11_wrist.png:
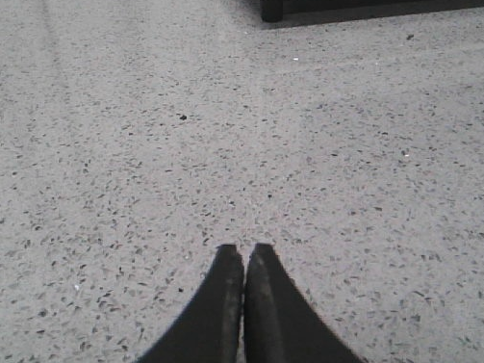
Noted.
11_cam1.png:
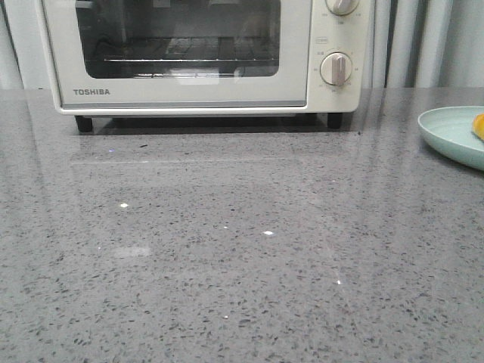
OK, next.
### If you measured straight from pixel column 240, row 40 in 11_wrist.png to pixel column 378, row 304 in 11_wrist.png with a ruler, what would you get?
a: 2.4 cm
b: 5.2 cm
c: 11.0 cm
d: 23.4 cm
d

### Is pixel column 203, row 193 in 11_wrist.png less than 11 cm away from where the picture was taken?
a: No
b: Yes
a

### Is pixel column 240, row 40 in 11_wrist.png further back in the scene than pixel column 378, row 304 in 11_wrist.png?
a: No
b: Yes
b

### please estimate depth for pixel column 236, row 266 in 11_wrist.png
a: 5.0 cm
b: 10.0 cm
b

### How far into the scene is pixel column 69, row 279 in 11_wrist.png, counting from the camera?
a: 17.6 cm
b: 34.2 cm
a

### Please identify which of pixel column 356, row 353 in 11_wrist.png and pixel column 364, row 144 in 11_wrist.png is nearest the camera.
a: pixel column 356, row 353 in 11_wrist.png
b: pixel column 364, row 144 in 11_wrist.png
a

